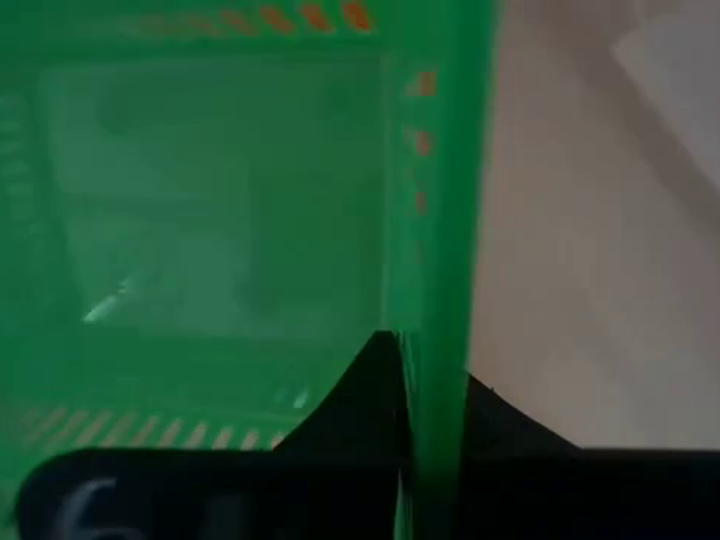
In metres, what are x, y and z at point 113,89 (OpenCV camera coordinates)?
(-0.111, -0.081, 0.218)

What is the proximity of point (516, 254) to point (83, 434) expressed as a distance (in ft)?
0.719

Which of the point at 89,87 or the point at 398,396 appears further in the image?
the point at 89,87

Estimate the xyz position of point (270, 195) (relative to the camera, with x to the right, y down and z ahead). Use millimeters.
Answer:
(-39, -32, 212)

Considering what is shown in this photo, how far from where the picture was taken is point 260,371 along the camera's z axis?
220mm

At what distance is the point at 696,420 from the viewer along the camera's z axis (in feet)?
0.610

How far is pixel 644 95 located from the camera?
191mm

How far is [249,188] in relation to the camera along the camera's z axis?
0.701ft

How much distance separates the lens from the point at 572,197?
195 mm

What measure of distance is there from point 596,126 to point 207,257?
17.4cm

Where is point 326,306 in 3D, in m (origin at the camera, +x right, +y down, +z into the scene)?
(-0.015, 0.016, 0.213)

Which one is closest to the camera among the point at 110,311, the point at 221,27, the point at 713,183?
the point at 713,183

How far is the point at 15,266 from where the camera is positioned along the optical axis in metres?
0.238

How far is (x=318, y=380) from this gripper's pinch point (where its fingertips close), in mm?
112

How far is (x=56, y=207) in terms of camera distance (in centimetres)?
23.1

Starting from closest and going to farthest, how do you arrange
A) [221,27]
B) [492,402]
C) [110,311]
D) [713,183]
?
[492,402], [713,183], [221,27], [110,311]

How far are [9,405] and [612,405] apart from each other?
0.282 meters

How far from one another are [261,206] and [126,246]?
7.0 centimetres

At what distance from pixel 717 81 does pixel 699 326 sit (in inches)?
3.72

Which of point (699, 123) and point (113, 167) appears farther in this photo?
point (113, 167)

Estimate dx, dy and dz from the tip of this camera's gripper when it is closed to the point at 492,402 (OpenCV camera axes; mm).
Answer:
(10, 0, -37)

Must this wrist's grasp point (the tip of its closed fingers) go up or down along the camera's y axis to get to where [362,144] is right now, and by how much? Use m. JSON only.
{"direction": "up", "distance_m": 0.073}

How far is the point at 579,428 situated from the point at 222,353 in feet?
0.514

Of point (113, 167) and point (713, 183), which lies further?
point (113, 167)

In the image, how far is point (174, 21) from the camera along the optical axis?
209 millimetres

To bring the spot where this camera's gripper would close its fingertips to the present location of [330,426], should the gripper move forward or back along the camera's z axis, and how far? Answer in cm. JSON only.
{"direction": "back", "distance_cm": 4.5}

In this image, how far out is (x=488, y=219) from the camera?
20.1 cm
